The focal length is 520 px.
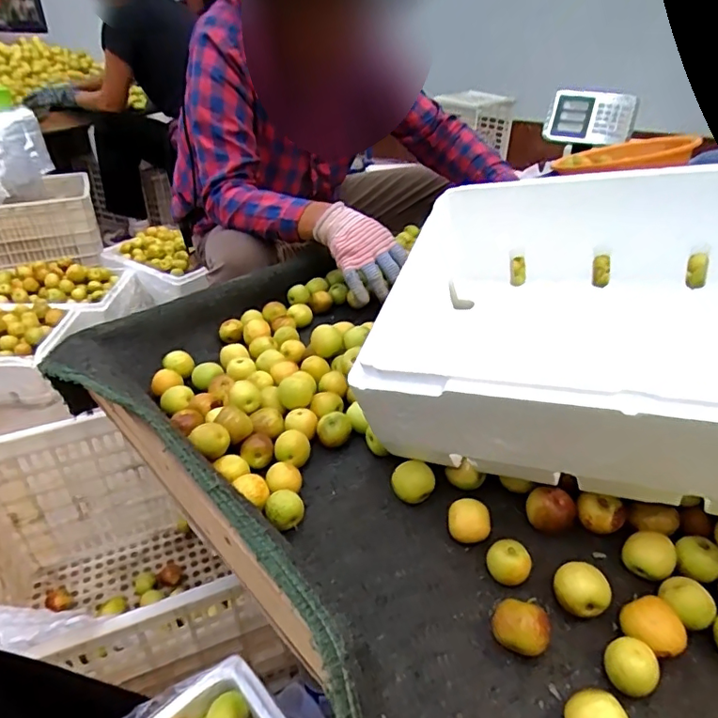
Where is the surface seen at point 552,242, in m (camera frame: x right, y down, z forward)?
(0.186, -0.112, 0.506)

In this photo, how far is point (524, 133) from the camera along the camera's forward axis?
2199 mm

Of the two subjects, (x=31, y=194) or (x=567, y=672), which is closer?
(x=567, y=672)

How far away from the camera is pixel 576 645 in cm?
35.4

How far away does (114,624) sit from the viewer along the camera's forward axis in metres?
0.509

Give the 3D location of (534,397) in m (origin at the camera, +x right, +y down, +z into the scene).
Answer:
(0.108, 0.024, 0.325)

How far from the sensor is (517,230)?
506 mm

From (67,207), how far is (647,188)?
69.91 inches

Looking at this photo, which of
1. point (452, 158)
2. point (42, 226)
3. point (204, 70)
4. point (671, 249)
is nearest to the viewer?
point (671, 249)

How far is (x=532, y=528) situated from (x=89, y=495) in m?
0.687

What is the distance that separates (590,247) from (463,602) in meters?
0.337

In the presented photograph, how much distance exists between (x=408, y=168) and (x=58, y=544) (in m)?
0.986

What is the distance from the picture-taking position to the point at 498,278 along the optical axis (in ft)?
1.783

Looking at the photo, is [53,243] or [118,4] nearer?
[53,243]

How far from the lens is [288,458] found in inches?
18.84

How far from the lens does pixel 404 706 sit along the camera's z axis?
1.068 feet

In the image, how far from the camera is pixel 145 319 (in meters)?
0.652

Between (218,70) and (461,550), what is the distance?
2.405ft

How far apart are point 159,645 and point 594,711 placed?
0.465 meters

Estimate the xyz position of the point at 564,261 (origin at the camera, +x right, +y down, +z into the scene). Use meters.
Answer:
(0.201, -0.095, 0.515)

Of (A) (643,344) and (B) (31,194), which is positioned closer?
(A) (643,344)

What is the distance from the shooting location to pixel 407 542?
1.385ft

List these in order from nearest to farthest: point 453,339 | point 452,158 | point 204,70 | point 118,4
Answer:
point 453,339 < point 204,70 < point 452,158 < point 118,4
